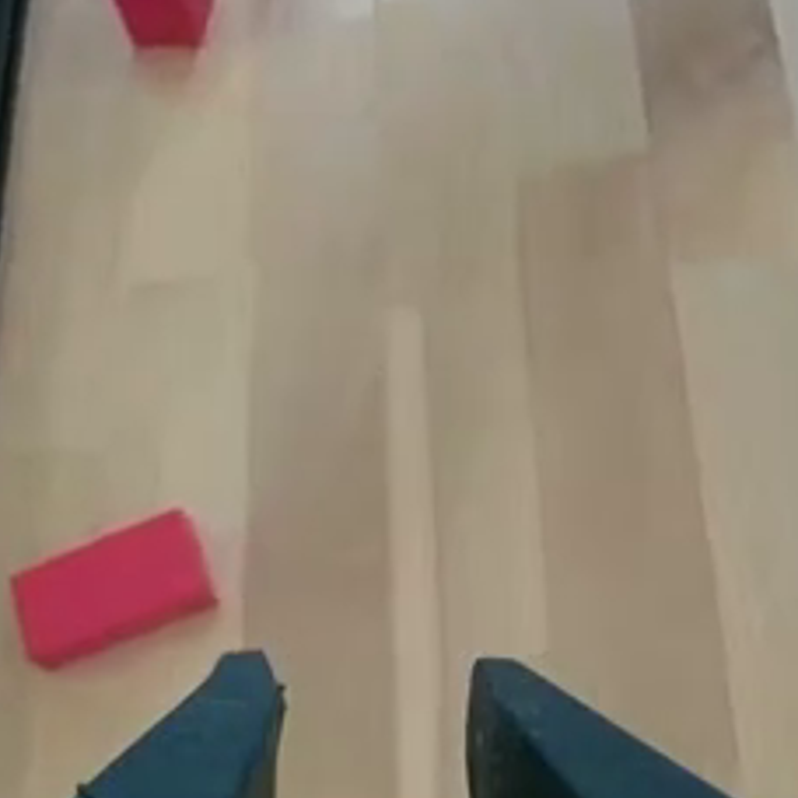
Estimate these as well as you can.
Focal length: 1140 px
<question>What's the depth of the small red rectangular block located at (117, 586) in this frame?
a. 7.7 in
b. 46.2 in
c. 25.4 in
d. 14.0 in</question>
<answer>d.</answer>
<question>will need to grip the small red rectangular block located at (117, 586), how wide is it
a. 4.6 in
b. 2.4 in
c. 1.3 in
d. 0.7 in</question>
<answer>c.</answer>
<question>how long is the small red rectangular block located at (117, 586) actually, not in the image
a. 2.4 in
b. 7.5 in
c. 1.4 in
d. 4.2 in</question>
<answer>a.</answer>
